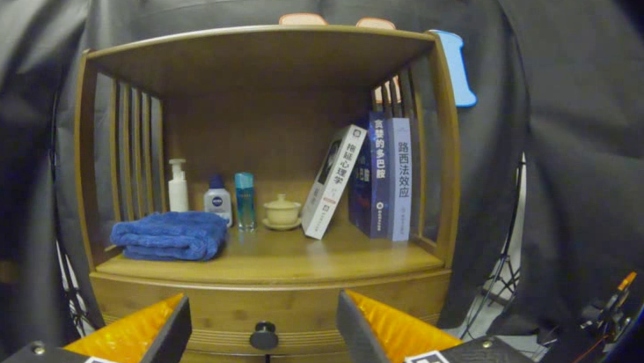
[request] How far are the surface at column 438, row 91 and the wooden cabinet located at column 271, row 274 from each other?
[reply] about 39.4 cm
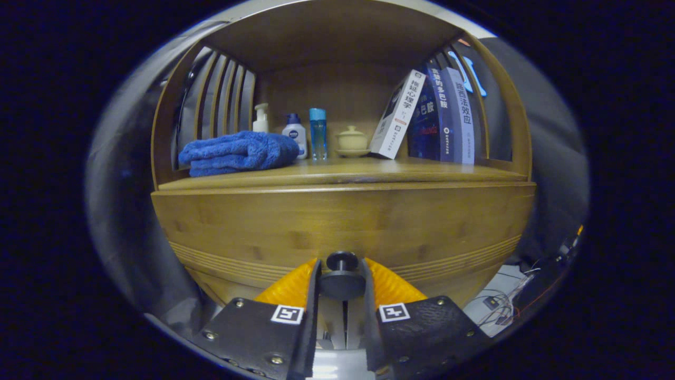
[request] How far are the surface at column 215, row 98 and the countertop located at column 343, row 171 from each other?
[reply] about 35.5 cm
